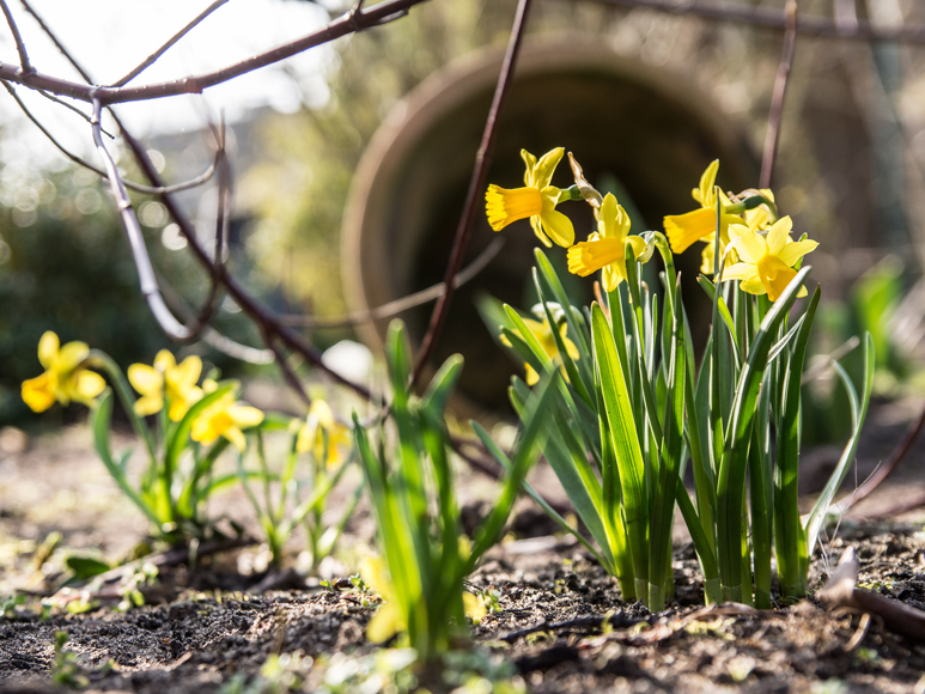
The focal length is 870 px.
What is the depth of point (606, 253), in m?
0.333
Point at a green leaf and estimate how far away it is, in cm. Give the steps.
Position in the image: (851, 444)
Edge pixels: (810, 554), (872, 339)
Size in the image = √((872 - 810)² + (554 - 339)²) = 224 px
True size ≈ 9.2 cm
Distance = focal length × true size / size in the image = 870 × 9.2 / 224 = 35.7 cm
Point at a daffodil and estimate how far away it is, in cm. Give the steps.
Position in the image: (533, 201)
Edge pixels: (522, 151), (551, 245)
Size in the image = √((551 - 522)² + (245 - 151)²) = 98 px
True size ≈ 3.9 cm
Distance = focal length × true size / size in the image = 870 × 3.9 / 98 = 34.6 cm
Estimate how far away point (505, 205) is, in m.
0.340
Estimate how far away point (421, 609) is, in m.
0.276
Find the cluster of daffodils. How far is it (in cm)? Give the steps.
Position in the image: (612, 238)
Edge pixels: (485, 200), (813, 250)
Size in the image = √((813 - 485)² + (250 - 200)²) = 332 px
True size ≈ 12.9 cm
Distance = focal length × true size / size in the image = 870 × 12.9 / 332 = 33.8 cm
